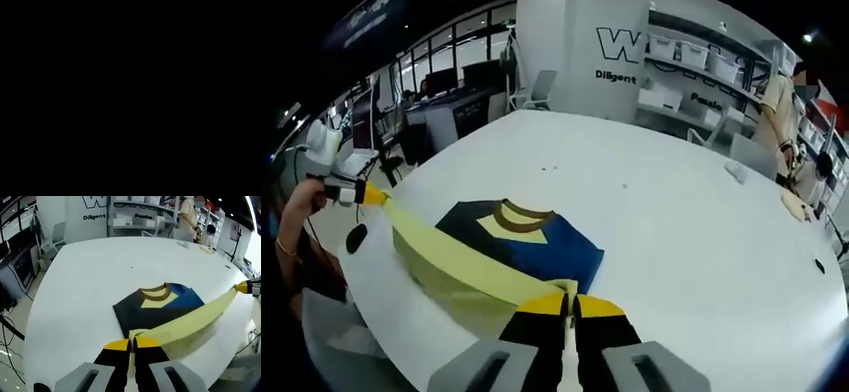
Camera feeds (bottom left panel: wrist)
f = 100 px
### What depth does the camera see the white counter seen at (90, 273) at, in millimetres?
Roughly 446 millimetres from the viewpoint.

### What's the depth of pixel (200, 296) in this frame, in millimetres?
386 millimetres.

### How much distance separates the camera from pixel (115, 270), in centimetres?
About 46.6 centimetres from the camera.

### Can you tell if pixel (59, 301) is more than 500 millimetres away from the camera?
no

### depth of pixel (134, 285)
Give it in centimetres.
Its depth is about 40.4 centimetres.

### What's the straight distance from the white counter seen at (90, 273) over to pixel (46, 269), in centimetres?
~213.5 centimetres

